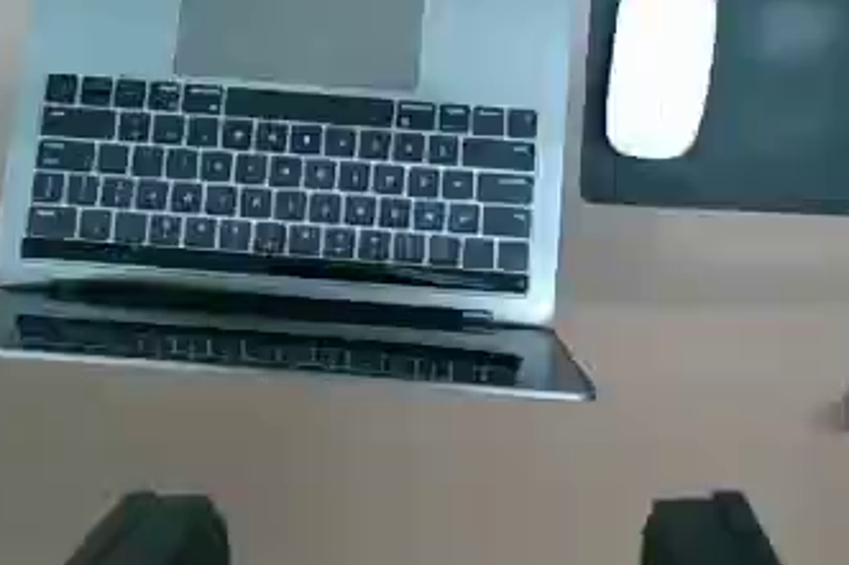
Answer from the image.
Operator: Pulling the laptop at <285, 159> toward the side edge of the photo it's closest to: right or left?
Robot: left
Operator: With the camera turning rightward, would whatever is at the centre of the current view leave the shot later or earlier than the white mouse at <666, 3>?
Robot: earlier
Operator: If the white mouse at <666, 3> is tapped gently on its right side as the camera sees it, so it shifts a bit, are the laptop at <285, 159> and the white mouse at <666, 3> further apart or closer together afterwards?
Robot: closer together
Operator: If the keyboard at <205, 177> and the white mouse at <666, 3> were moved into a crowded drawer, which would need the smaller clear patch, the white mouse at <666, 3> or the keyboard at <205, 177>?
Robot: the white mouse
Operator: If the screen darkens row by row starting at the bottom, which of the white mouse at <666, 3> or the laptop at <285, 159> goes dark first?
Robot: the laptop
